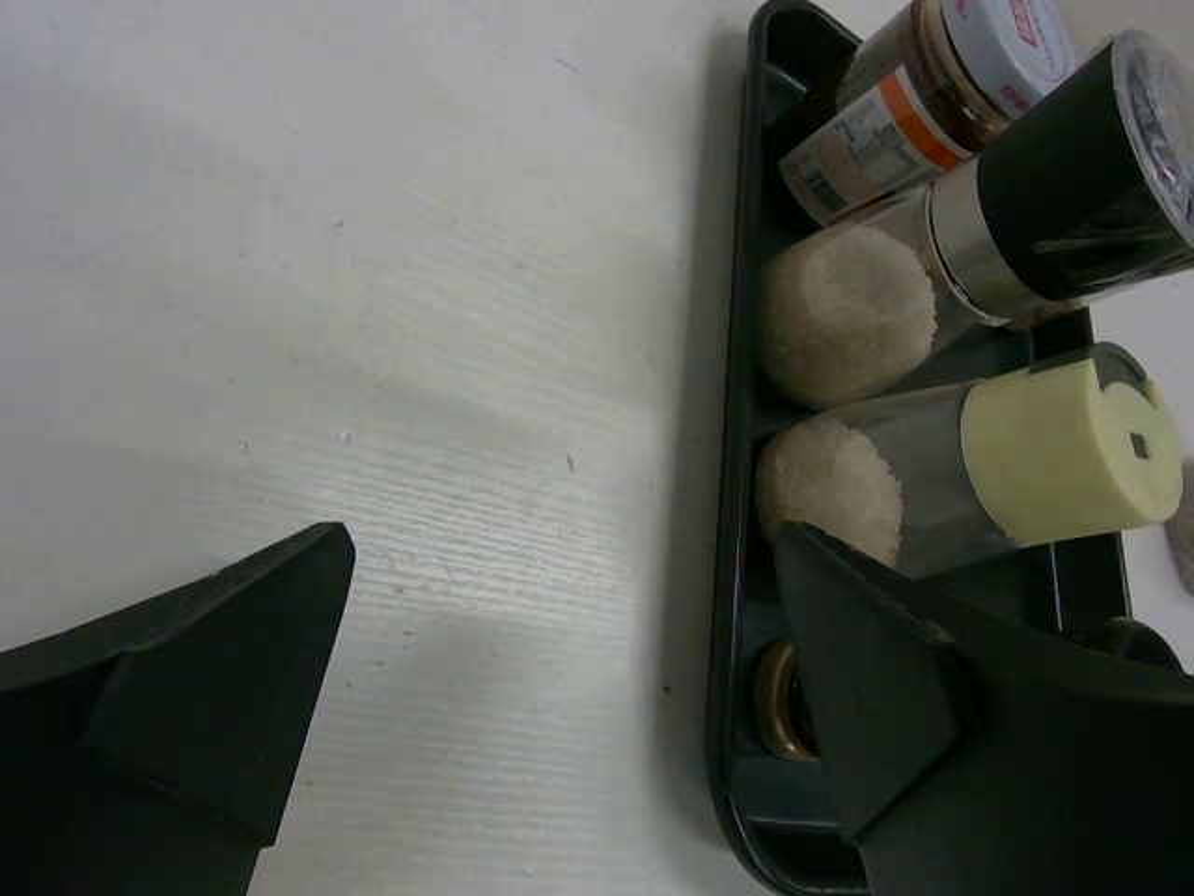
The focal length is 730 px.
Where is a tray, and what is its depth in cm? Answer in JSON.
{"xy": [1068, 587], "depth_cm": 34.3}
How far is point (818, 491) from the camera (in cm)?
23.3
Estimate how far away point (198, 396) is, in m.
0.170
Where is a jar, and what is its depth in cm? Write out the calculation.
Position in the image: (946, 476)
Edges: (947, 387), (987, 556)
Apparent size = √((987 - 947)² + (556 - 387)²) = 174 px
Real size ≈ 4.9 cm
Distance from the camera = focal length × real size / apparent size = 730 × 4.9 / 174 = 20.6 cm
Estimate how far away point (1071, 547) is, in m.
0.347
